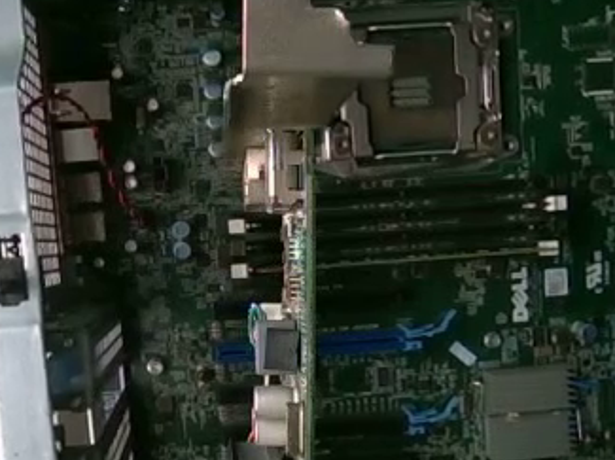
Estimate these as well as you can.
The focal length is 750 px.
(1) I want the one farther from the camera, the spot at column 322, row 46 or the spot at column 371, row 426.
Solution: Probably the spot at column 371, row 426.
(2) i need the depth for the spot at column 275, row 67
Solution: Roughly 11.7 cm from the viewpoint.
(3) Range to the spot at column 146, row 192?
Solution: It's about 34.9 cm away.
